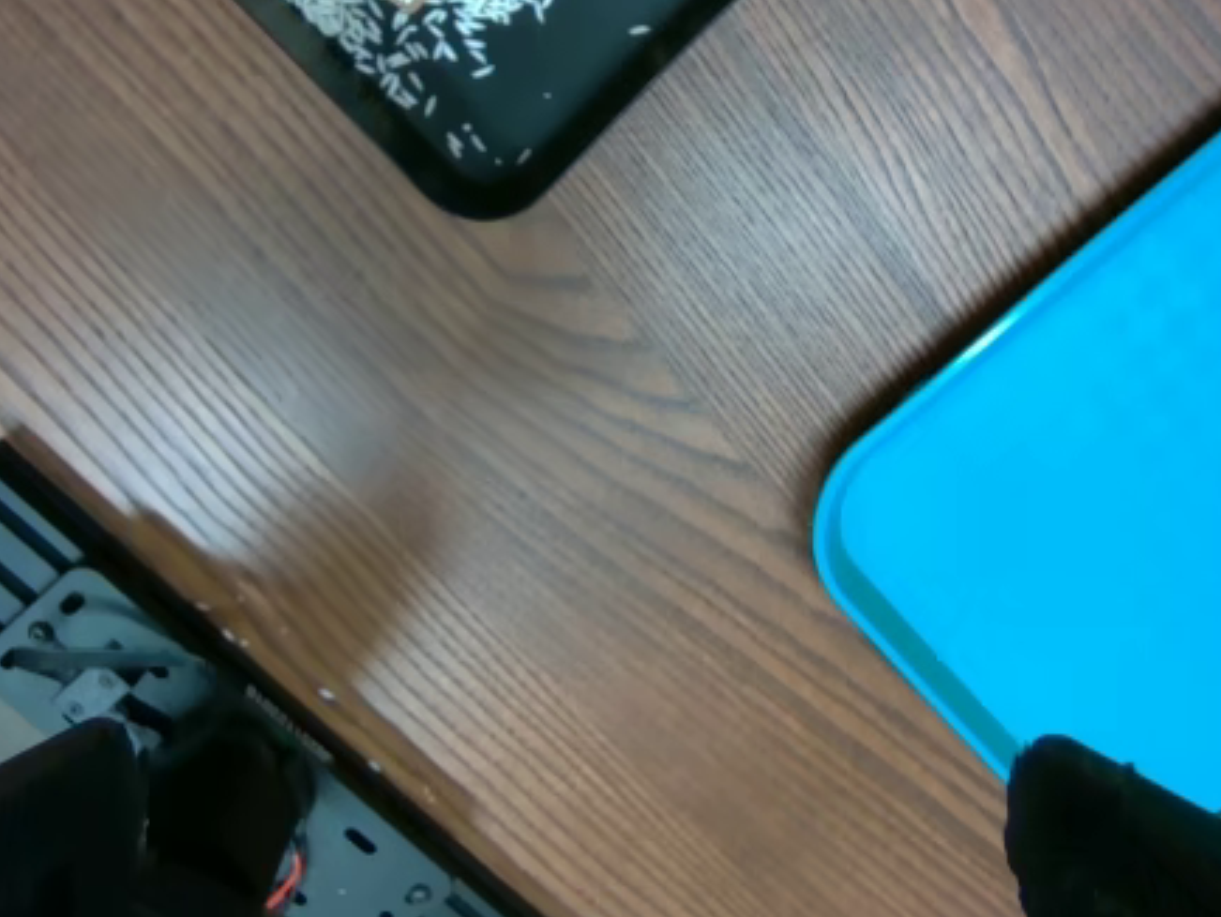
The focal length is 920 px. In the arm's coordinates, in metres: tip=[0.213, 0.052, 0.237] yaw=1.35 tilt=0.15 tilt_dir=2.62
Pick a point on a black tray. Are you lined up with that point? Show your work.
Black tray: at (572, 66)
Where the gripper would land: (550, 327)
Offset right in the picture ≈ 0.007 m
Offset up in the picture ≈ 0.089 m
Picture right, in the arm's axes = (cos(yaw), sin(yaw)) = (cos(1.35), sin(1.35)) = (0.219, 0.976)
Picture up, in the arm's axes = (-sin(yaw), cos(yaw)) = (-0.976, 0.219)
Move = offset right × picture right + offset up × picture up = 0.007 × (0.219, 0.976) + 0.089 × (-0.976, 0.219) = (-0.085, 0.026) m
Goal = tip + move = (0.213, 0.052) + (-0.085, 0.026) = (0.128, 0.078) m
Distance to move = √((-0.085)² + 0.026²) = 0.089 m
Lined up (within 0.02 m)? 0.089 ≥ 0.02, so no
